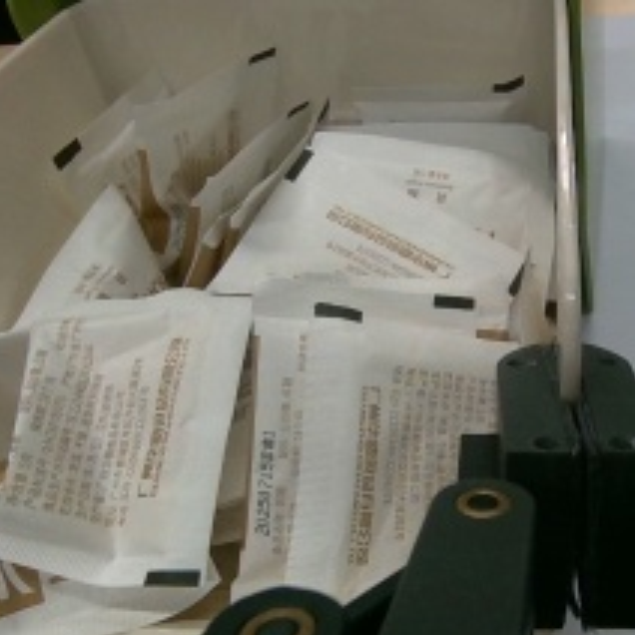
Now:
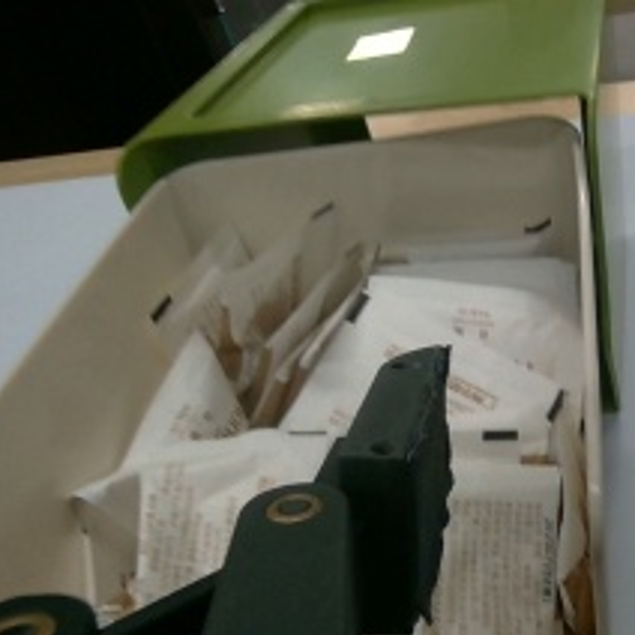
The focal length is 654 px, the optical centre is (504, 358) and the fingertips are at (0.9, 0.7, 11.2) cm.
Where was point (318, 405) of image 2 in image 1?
[250, 269]
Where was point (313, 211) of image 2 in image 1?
[250, 54]
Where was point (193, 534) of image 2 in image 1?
[90, 396]
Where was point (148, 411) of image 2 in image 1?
[48, 269]
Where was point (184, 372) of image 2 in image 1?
[94, 229]
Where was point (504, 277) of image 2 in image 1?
[468, 139]
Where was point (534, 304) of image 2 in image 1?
[500, 169]
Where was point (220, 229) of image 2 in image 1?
[143, 75]
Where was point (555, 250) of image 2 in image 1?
[527, 115]
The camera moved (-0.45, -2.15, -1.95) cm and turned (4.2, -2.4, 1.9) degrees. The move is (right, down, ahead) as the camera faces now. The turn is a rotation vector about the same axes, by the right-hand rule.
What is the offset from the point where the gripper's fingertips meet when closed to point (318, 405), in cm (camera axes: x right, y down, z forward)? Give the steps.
Same point in image 1: (250, 269)
Lens distortion: small
With the camera's turn undone = (250, 269) rotated by (-4.2, 2.4, -1.9) degrees = (281, 326)
Disparity in y = 326 - 405 = -79 px
Pixels from centre = 326 - 358 = -32 px
Depth = (focal length * move down - pixels from centre * move ahead) / disparity = (654 * (-2.15) - (-32) * (-1.95)) / (-79) = (-1406.1 - 62.4) / (-79) = -1468.5 / (-79) = 18.6 cm
Right of the camera = (x - centre x) * depth / focal length = (318 - 504) * 18.6 / 654 = -5.3 cm
Down from the camera = (y - centre y) * depth / focal length = (405 - 358) * 18.6 / 654 = 1.3 cm
Offset = (right, down, depth) - fingertips = (-5.3, 1.3, 18.6) - (0.9, 0.7, 11.2) = (-6.2, 0.6, 7.4) cm
Is that point where the fingertips would close? no
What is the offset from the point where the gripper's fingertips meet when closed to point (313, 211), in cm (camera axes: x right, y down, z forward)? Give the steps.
Same point in image 1: (250, 54)
Lens distortion: small
With the camera's turn undone = (250, 54) rotated by (-4.2, 2.4, -1.9) degrees = (279, 122)
Disparity in y = 122 - 211 = -89 px
Pixels from centre = 122 - 358 = -236 px
Depth = (focal length * move down - pixels from centre * move ahead) / disparity = (654 * (-2.15) - (-236) * (-1.95)) / (-89) = (-1406.1 - 460.2) / (-89) = -1866.3 / (-89) = 21.0 cm
Right of the camera = (x - centre x) * depth / focal length = (313 - 504) * 21.0 / 654 = -6.1 cm
Down from the camera = (y - centre y) * depth / focal length = (211 - 358) * 21.0 / 654 = -4.7 cm
Offset = (right, down, depth) - fingertips = (-6.1, -4.7, 21.0) - (0.9, 0.7, 11.2) = (-7.0, -5.4, 9.8) cm
Is that point where the fingertips would close? no
